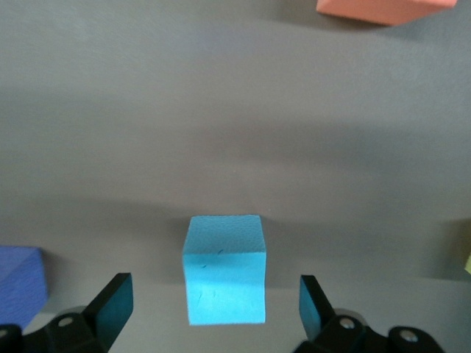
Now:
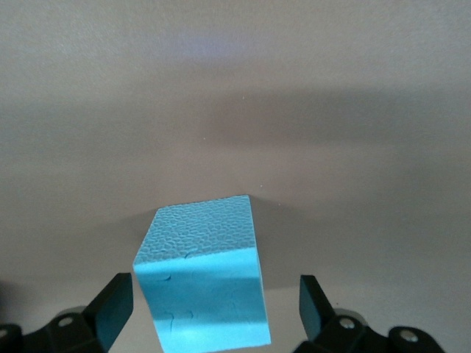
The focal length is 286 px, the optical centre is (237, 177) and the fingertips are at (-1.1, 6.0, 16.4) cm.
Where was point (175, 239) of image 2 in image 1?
[210, 240]
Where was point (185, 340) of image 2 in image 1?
[206, 312]
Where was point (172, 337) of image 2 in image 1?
[197, 309]
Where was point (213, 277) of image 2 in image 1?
[234, 269]
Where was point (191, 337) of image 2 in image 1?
[210, 310]
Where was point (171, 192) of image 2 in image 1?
[201, 205]
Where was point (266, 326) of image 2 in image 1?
[263, 310]
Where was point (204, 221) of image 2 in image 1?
[229, 230]
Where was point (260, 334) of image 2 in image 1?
[259, 314]
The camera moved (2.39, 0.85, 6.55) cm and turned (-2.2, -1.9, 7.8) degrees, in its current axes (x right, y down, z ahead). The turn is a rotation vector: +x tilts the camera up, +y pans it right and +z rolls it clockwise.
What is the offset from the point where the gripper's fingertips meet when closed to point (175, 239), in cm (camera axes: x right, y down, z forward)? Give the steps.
In image 1: (210, 240)
Lens distortion: small
Without the rotation = (210, 240) rotated by (2.2, 1.9, -7.8) degrees = (228, 231)
Shift in x = 228 − 175 = 53 px
Pixels from centre = 228 − 237 = -9 px
Depth = (focal length × move right − pixels from centre × move ahead) / shift = (286 × 2.39 − (-9) × 6.55) / 53 = (683.54 − (-58.95)) / 53 = 742.49 / 53 = 14.0 cm
Right of the camera = (x − centre x) × depth / focal length = (175 − 237) × 14.0 / 286 = -3.0 cm
Down from the camera = (y − centre y) × depth / focal length = (239 − 177) × 14.0 / 286 = 3.0 cm
From the fingertips = (right, down, depth) − fingertips = (-3.0, 3.0, 14.0) − (-1.1, 6.0, 16.4) = (-1.9, -3.0, -2.4) cm
Would the fingertips close on that exact spot? no
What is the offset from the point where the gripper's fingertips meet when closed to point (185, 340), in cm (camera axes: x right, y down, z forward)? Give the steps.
In image 1: (206, 312)
Lens distortion: small
Without the rotation = (206, 312) rotated by (2.2, 1.9, -7.8) degrees = (233, 301)
Shift in x = 233 − 185 = 48 px
Pixels from centre = 233 − 237 = -4 px
Depth = (focal length × move right − pixels from centre × move ahead) / shift = (286 × 2.39 − (-4) × 6.55) / 48 = (683.54 − (-26.2)) / 48 = 709.74 / 48 = 14.8 cm
Right of the camera = (x − centre x) × depth / focal length = (185 − 237) × 14.8 / 286 = -2.7 cm
Down from the camera = (y − centre y) × depth / focal length = (340 − 177) × 14.8 / 286 = 8.4 cm
From the fingertips = (right, down, depth) − fingertips = (-2.7, 8.4, 14.8) − (-1.1, 6.0, 16.4) = (-1.6, 2.4, -1.6) cm
Would the fingertips close on that exact spot? no
